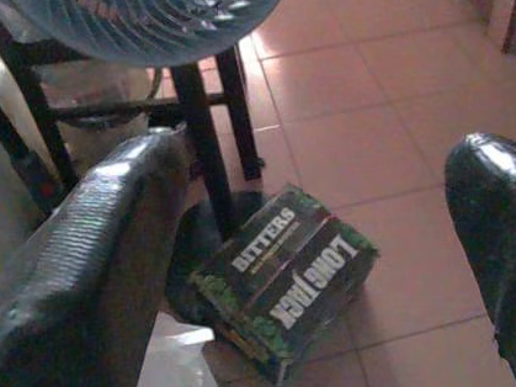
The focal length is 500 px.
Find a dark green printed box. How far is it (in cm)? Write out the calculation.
Pixel: (283, 282)
Edges: (228, 338), (333, 216)
Apparent size = sqrt((333 - 228)**2 + (338 - 216)**2) = 161 px
Physical size ~ 23.4 cm
Distance = focal length * physical size / apparent size = 500 * 23.4 / 161 = 72.7 cm
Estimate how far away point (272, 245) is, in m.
0.739
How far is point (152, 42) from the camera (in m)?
0.399
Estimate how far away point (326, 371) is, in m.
0.741
